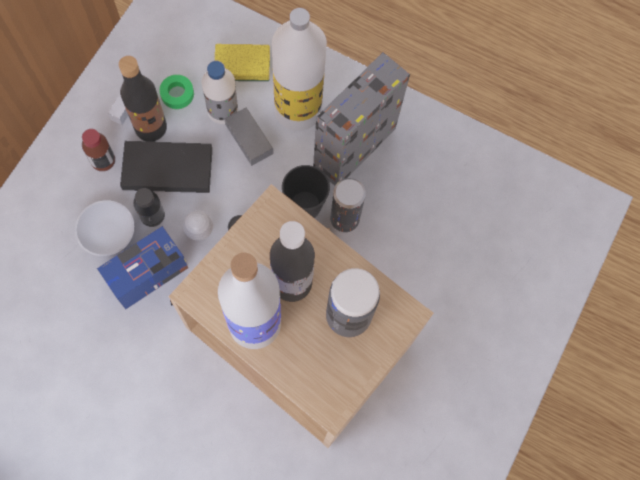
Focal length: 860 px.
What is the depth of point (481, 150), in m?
1.585
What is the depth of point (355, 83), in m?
1.385
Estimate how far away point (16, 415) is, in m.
1.413
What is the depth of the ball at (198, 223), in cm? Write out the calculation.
Real size ≈ 5.0 cm
Opposite edges: (198, 211), (198, 240)
Apparent size = 240 − 211 = 29 px
Distance from the camera = focal length × real size / apparent size = 860 × 5.0 / 29 = 148.3 cm
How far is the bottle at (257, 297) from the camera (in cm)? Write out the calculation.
Real size ≈ 7.2 cm
Opposite edges: (222, 309), (278, 291)
Apparent size = √((278 − 222)² + (309 − 291)²) = 59 px
Distance from the camera = focal length × real size / apparent size = 860 × 7.2 / 59 = 104.9 cm
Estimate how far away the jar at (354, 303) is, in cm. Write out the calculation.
Real size ≈ 6.4 cm
Opposite edges: (328, 297), (376, 308)
Apparent size = √((376 − 328)² + (308 − 297)²) = 49 px
Distance from the camera = focal length × real size / apparent size = 860 × 6.4 / 49 = 112.3 cm
